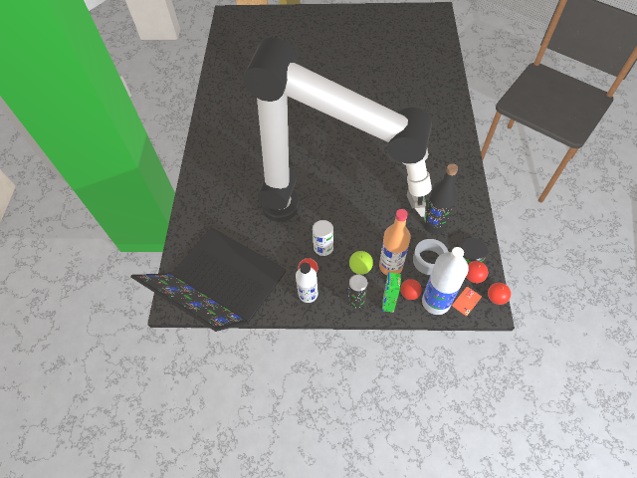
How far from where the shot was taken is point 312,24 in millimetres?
2218

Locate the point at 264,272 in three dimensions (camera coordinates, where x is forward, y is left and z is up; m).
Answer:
(1.564, 0.174, -0.107)

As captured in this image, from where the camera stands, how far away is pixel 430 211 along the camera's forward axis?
1.550 metres

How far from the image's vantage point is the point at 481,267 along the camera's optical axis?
1.493 metres

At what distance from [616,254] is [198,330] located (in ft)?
6.880

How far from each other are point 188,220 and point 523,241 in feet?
5.598

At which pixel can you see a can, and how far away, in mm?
(322,237), 1499 mm

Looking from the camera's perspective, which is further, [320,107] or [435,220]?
[435,220]

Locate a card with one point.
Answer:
[466,301]

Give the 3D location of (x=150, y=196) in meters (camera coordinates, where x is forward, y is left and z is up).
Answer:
(2.108, 0.724, 0.183)

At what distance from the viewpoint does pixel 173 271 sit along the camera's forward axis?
62.02 inches

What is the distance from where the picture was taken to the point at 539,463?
197.4 cm

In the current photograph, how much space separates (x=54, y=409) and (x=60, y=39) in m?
1.562

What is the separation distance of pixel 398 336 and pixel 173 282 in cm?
116.5

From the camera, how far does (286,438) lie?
2.052 metres

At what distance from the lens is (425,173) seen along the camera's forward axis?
138.3cm

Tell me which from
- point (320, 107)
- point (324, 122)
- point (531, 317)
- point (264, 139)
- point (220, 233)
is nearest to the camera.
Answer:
point (320, 107)

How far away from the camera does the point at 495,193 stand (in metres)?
2.661

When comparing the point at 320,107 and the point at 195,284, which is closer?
the point at 320,107

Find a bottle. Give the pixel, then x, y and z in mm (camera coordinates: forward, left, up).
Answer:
(445, 281), at (1297, -337, -112)
